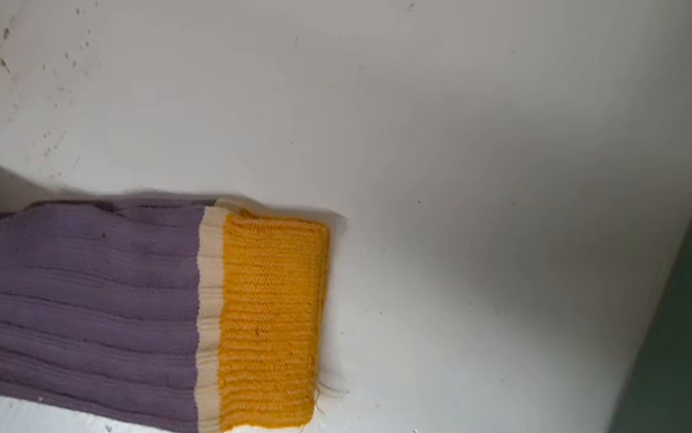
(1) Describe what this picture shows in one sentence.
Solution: A purple ribbed sock with a cream stripe and a mustard-yellow cuff lies on a scuffed white surface, with a dark green area at the right edge.
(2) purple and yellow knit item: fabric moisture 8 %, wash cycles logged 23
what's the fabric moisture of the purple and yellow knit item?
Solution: Its fabric moisture is 8 %.
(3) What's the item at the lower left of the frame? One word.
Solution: Sock
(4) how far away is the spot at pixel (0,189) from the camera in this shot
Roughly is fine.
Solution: That's 25 centimeters.
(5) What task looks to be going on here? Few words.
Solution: Possibly picking up or sorting laundry
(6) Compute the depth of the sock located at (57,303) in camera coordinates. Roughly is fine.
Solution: 24 centimeters or so.
